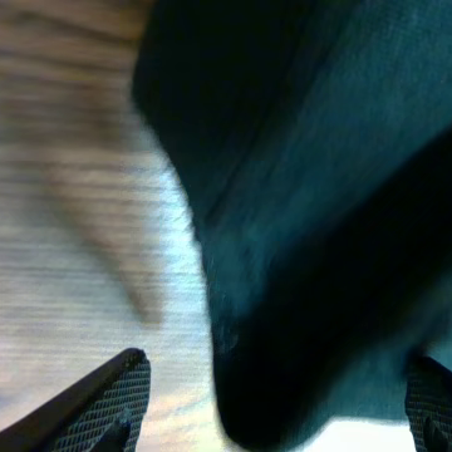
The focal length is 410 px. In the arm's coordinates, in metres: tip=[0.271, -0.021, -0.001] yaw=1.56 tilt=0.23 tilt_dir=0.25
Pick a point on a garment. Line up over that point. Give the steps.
Garment: pixel (423, 150)
Spot straight below the gripper: (275, 332)
Gap right in the picture ~ 0.027 m
Gap up in the picture ~ 0.049 m
Picture right, in the arm's axes = (cos(yaw), sin(yaw)) = (cos(1.56), sin(1.56)) = (0.011, 1.000)
Picture up, in the arm's axes = (-sin(yaw), cos(yaw)) = (-1.000, 0.011)
Move = gap right * picture right + gap up * picture up = 0.027 * (0.011, 1.000) + 0.049 * (-1.000, 0.011) = (-0.049, 0.028) m
Target = tip + move = (0.271, -0.021) + (-0.049, 0.028) = (0.222, 0.007) m
Distance to move = sqrt((-0.049)**2 + 0.028**2) = 0.056 m
Lined up to begin with (within 0.02 m)? 0.056 >= 0.02, so no
